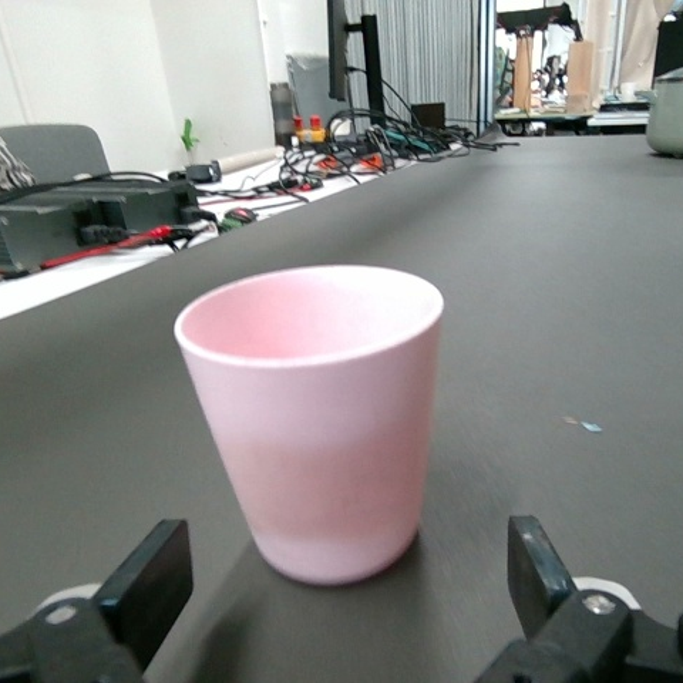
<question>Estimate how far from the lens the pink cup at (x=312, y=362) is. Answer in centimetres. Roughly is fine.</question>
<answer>12 centimetres.</answer>
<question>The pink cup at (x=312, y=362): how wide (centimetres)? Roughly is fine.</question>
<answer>6 centimetres.</answer>
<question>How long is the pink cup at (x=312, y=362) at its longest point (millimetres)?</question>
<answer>100 millimetres.</answer>
